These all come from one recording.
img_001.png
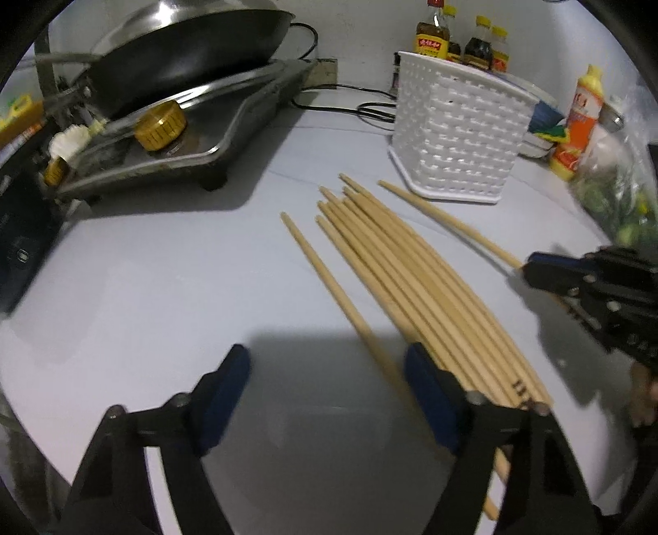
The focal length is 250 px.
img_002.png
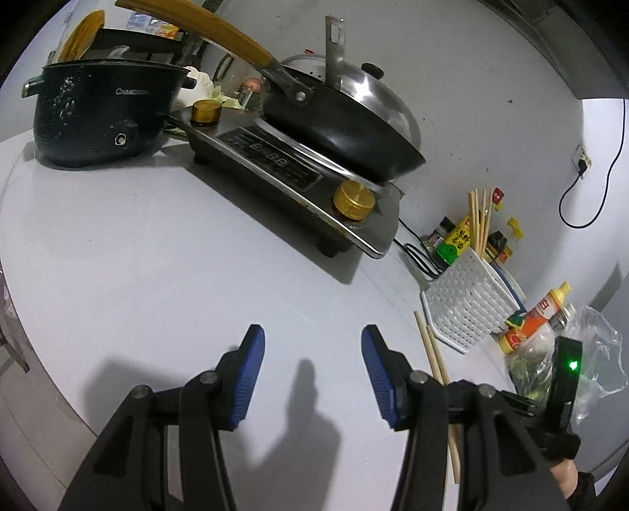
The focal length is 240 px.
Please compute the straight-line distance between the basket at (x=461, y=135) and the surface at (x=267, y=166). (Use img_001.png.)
Roughly 17.8 cm in a straight line.
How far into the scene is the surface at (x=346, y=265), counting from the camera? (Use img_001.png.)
Maybe 15.5 cm.
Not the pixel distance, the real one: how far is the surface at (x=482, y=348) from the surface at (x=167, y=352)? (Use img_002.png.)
They're about 49.9 cm apart.
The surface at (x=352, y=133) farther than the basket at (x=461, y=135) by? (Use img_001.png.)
Approximately 13.3 cm.
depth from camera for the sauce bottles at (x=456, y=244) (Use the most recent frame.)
It's 51.8 cm away.
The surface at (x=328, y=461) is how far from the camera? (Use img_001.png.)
Somewhere near 9.3 cm.
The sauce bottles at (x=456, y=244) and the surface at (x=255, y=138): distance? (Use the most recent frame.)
Looks like 50.9 cm.
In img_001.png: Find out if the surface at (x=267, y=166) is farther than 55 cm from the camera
Nope.
